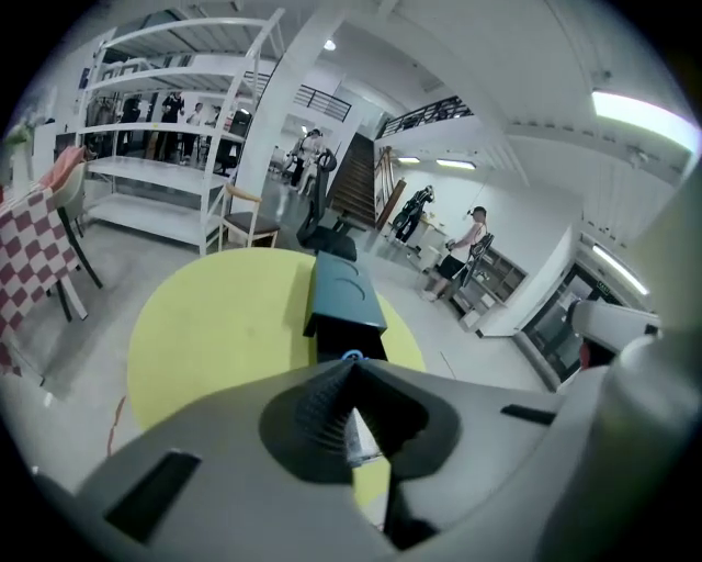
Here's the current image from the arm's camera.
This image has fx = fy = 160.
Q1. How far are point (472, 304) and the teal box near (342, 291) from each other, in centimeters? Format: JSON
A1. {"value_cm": 281.6}

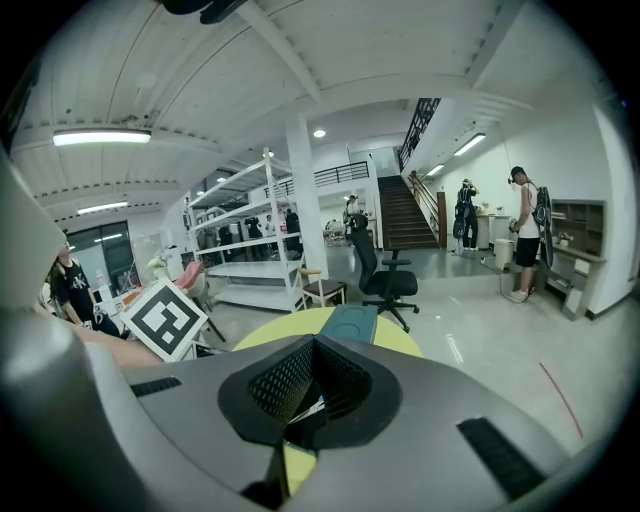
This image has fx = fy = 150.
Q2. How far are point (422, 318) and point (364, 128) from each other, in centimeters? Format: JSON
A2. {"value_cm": 651.4}

